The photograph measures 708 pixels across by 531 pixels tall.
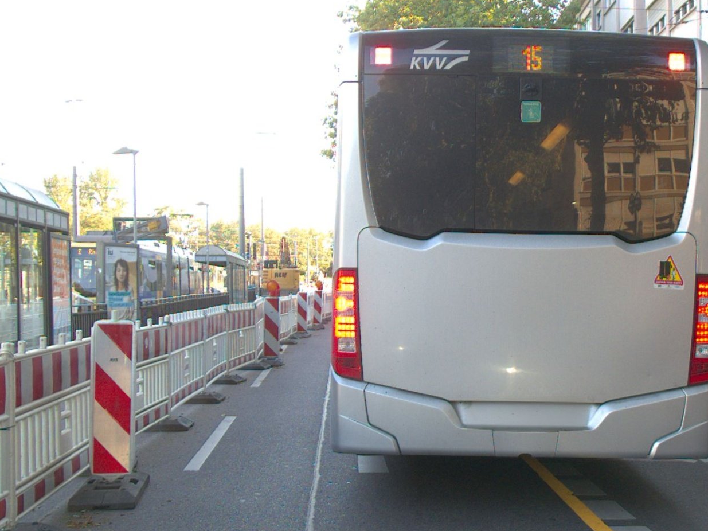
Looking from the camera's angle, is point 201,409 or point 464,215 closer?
point 464,215

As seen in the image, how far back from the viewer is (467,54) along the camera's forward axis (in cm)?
584

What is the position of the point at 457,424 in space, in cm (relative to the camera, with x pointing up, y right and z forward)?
(-96, 65, 581)

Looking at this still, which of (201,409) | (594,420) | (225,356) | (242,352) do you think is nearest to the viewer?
(594,420)

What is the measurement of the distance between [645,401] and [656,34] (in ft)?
7.42

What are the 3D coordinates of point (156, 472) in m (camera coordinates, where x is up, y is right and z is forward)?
(-1.51, -1.51, 7.24)

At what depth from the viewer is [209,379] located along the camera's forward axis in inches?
472

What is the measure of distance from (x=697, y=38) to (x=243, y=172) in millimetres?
54475

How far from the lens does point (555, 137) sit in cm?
580

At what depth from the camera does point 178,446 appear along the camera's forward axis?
8.55 meters

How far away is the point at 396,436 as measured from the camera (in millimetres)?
5823

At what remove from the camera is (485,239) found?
579 centimetres

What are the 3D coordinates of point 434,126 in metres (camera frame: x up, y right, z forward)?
(0.84, 0.51, 5.85)

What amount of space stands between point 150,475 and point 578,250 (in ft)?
11.5

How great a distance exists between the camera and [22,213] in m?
14.1

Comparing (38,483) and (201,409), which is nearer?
(38,483)

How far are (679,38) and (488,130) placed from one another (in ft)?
4.63

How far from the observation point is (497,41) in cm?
583

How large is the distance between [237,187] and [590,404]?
54721mm

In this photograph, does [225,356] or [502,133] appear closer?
[502,133]

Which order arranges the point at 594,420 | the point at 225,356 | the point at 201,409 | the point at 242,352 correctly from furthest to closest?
the point at 242,352, the point at 225,356, the point at 201,409, the point at 594,420

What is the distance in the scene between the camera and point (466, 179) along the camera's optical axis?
587cm

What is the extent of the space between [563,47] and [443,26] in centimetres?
78
